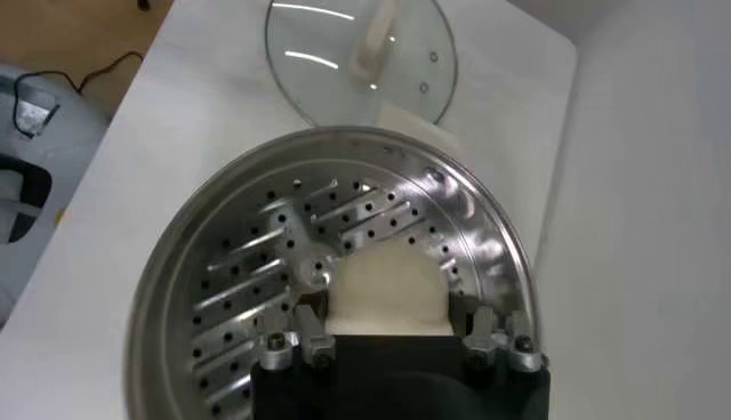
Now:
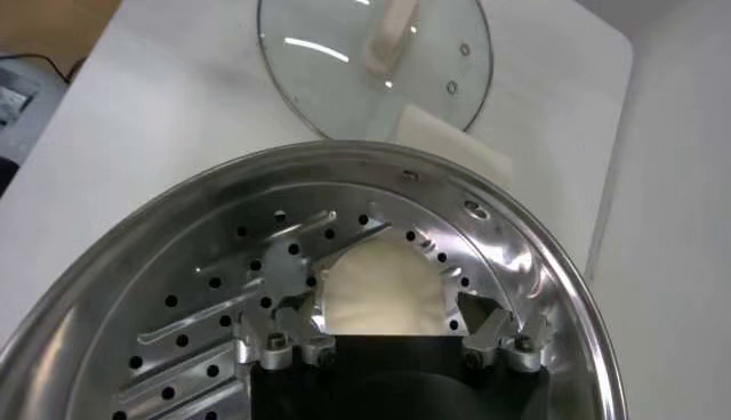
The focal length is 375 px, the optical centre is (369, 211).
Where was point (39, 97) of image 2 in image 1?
[61, 109]
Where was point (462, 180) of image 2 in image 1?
[420, 148]
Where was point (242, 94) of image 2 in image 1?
[255, 98]
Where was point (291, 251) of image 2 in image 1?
[306, 208]
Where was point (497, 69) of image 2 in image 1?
[461, 71]
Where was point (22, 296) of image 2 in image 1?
[94, 258]
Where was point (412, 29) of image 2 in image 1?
[391, 39]
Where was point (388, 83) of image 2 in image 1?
[373, 86]
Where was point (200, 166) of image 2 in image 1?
[224, 156]
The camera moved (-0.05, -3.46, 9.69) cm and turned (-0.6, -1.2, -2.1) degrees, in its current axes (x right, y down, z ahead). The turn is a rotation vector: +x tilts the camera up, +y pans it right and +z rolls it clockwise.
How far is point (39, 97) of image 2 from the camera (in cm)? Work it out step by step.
Match in image 1: (61, 109)
Lens distortion: small
With the camera's turn undone = (61, 109) rotated by (0.6, 1.2, 2.1) degrees = (77, 96)
Disparity in x = 77 - 39 = 38 px
Pixels from centre = 77 - 369 = -292 px
Depth = (focal length × move right - pixels from centre × move ahead) / disparity = (375 × (-0.05) - (-292) × 9.69) / 38 = (-18.75 - (-2829.48)) / 38 = 2810.73 / 38 = 74.0 cm
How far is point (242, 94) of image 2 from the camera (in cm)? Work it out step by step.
Match in image 1: (255, 98)
Lens distortion: small
With the camera's turn undone = (255, 98) rotated by (0.6, 1.2, 2.1) degrees = (267, 90)
Disparity in x = 267 - 242 = 25 px
Pixels from centre = 267 - 369 = -102 px
Depth = (focal length × move right - pixels from centre × move ahead) / disparity = (375 × (-0.05) - (-102) × 9.69) / 25 = (-18.75 - (-988.38)) / 25 = 969.63 / 25 = 38.8 cm
